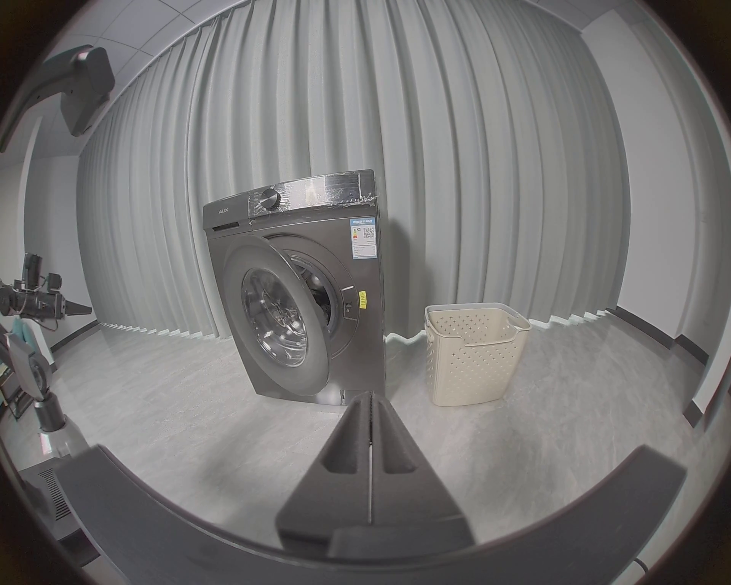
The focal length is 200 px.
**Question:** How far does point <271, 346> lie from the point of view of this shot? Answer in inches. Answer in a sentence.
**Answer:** The estimated depth of point <271, 346> from the camera is 24.5 inches.

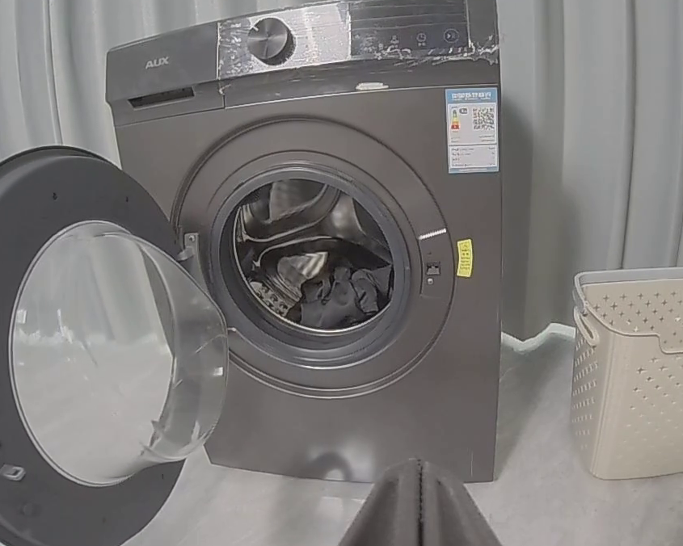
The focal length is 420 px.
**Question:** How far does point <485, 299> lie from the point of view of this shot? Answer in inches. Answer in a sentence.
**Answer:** The estimated depth of point <485, 299> from the camera is 23.0 inches.

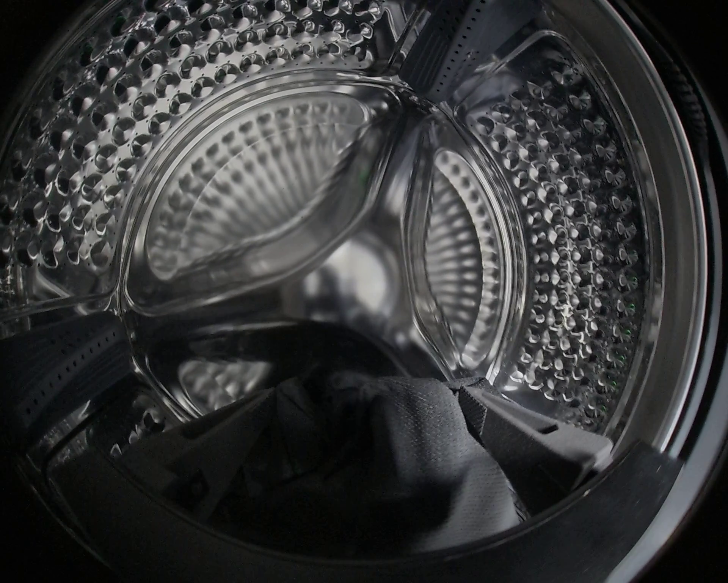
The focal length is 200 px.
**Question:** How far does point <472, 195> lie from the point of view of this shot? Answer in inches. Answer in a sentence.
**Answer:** The estimated depth of point <472, 195> from the camera is 9.7 inches.

